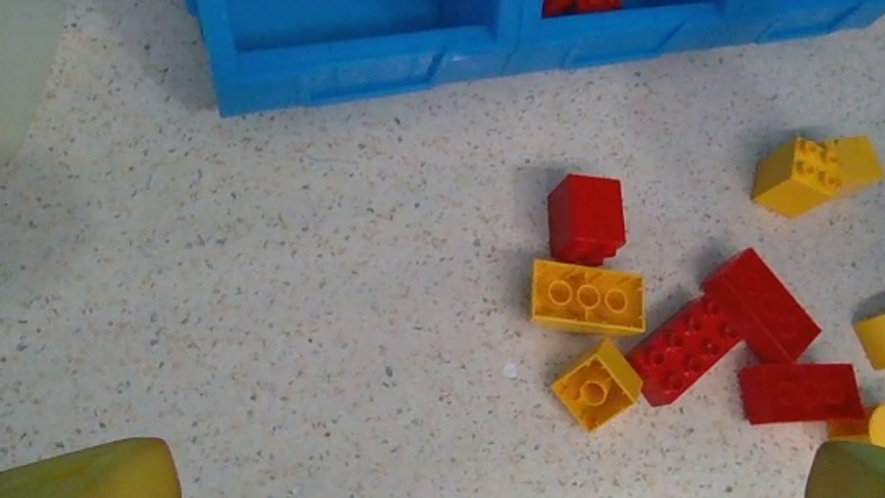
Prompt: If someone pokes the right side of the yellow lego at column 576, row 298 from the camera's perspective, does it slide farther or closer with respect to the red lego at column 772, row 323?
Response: Farther.

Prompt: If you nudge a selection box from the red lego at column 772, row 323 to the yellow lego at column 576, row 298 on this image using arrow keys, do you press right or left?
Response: Left.

